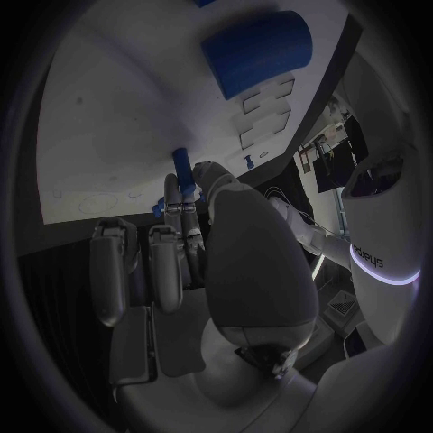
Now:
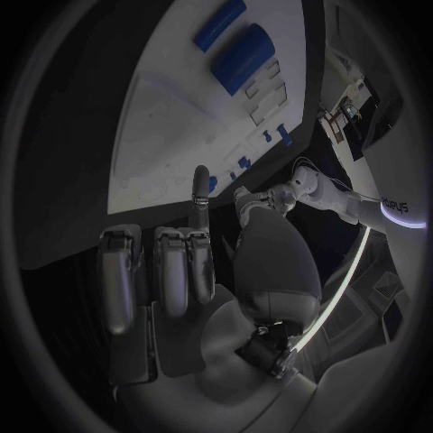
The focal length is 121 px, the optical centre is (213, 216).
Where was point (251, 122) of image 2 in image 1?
[237, 142]
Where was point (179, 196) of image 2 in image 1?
[133, 209]
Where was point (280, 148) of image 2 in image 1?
[254, 173]
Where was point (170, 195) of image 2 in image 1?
[123, 208]
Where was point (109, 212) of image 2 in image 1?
[45, 221]
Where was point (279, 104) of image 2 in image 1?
[274, 131]
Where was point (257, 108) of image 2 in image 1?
[250, 129]
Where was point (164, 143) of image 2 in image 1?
[111, 147]
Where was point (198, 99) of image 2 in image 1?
[174, 88]
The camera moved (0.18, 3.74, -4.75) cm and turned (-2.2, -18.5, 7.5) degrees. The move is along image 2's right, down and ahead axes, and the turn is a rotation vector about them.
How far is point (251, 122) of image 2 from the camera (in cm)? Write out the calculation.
Match in image 1: (237, 142)
Lens distortion: too large to triangulate
Estimated depth: about 19.1 cm
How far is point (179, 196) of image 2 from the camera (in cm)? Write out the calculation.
Match in image 1: (133, 209)
Lens distortion: too large to triangulate
Estimated depth: about 30.1 cm
